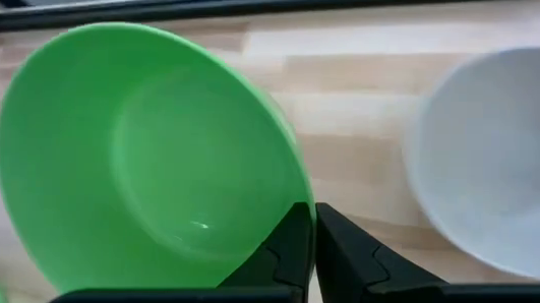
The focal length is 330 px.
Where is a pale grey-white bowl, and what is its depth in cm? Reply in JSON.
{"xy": [522, 158], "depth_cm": 25.9}
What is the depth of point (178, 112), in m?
0.145
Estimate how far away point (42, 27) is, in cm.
48.1
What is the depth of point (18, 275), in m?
0.392
